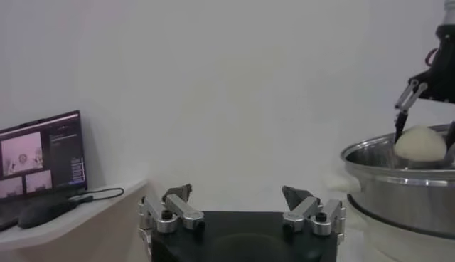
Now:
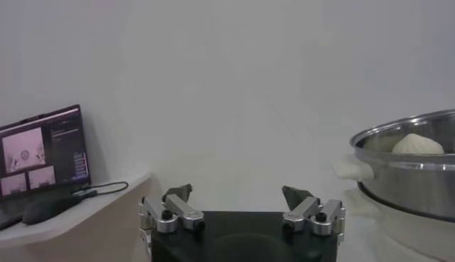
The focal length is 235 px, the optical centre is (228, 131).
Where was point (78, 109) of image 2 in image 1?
[78, 114]
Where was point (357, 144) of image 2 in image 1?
[347, 158]
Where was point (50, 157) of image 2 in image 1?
[47, 161]
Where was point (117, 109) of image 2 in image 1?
[116, 116]
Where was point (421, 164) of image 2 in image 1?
[406, 179]
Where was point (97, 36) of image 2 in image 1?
[99, 44]
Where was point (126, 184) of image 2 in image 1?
[122, 190]
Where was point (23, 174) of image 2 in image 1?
[20, 178]
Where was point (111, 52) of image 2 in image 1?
[112, 60]
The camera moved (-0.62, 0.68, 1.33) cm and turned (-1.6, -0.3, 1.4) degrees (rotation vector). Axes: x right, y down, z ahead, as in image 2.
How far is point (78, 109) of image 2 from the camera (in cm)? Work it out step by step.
In image 1: (78, 114)
Lens distortion: small
Corrected for the turn = (78, 114) rotated by (1.6, 0.3, -1.4) degrees = (79, 111)
Disparity in y = 111 - 109 = 2 px, too small to triangulate
Estimated depth: about 69.6 cm
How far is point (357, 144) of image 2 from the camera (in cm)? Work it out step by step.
In image 1: (347, 158)
Lens distortion: small
Corrected for the turn = (347, 158) rotated by (1.6, 0.3, -1.4) degrees = (349, 149)
Disparity in x = 349 - 357 = -8 px, too small to triangulate
Estimated depth: about 40.6 cm
